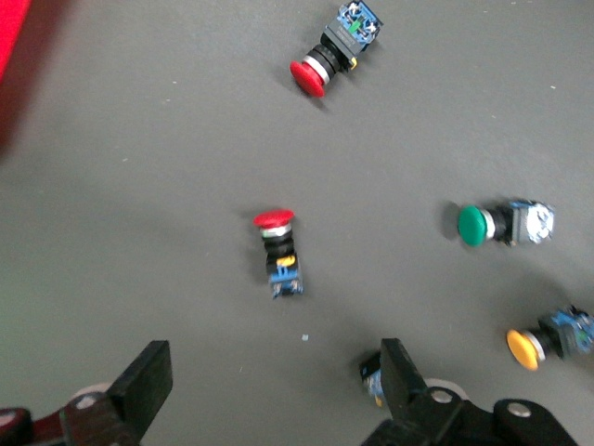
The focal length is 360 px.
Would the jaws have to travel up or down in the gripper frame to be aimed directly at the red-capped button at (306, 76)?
It's up in the gripper's frame.
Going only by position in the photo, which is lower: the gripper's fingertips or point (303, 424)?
In the photo, point (303, 424) appears lower than the gripper's fingertips.
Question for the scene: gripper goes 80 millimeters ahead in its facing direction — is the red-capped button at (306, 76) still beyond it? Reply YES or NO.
YES
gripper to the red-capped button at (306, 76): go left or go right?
From what I can see, right.
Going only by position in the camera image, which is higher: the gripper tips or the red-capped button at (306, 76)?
In the camera image, the red-capped button at (306, 76) appears higher than the gripper tips.
